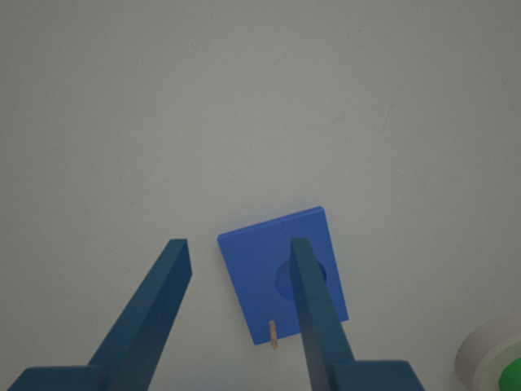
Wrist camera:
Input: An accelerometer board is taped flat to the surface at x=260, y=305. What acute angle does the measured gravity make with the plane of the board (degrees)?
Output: About 90°
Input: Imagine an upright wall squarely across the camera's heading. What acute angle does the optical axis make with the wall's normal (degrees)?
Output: About 77°
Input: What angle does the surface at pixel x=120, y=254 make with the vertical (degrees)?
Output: About 90°
